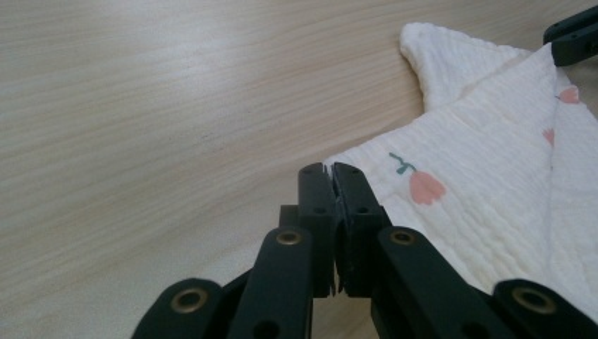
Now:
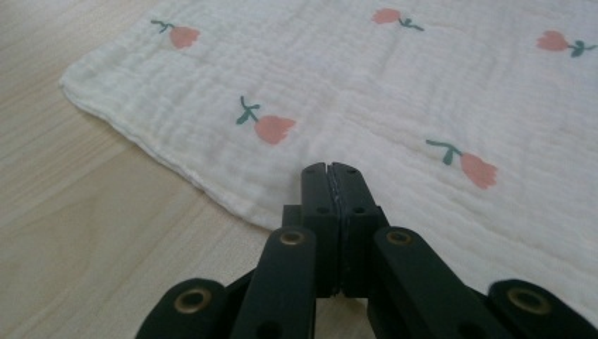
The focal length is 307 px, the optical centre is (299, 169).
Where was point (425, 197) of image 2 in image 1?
[561, 239]
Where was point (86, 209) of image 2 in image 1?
hidden
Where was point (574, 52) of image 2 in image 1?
out of view
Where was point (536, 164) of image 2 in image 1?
out of view
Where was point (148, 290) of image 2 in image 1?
hidden
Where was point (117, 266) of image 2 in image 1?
hidden
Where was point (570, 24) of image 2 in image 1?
out of view
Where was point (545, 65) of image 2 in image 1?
out of view
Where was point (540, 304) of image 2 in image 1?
on the gripper
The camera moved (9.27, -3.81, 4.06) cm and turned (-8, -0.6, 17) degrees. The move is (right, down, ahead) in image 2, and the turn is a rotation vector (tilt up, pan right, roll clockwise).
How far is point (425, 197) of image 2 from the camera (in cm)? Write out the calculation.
In image 1: (561, 239)
Lens distortion: small
Corrected for the turn = (561, 239) rotated by (8, 0.6, -17) degrees = (568, 116)
Shift in x = 568 - 425 = 143 px
Pixels from centre = 568 - 299 = 269 px
Depth = (focal length * move right - pixels from centre * move ahead) / shift = (307 * 9.27 - 269 * 4.06) / 143 = (2845.89 - 1092.14) / 143 = 1753.75 / 143 = 12.3 cm
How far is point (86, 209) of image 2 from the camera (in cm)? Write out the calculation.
In image 1: hidden, so can't triangulate
Estimated depth ~ 11.5 cm
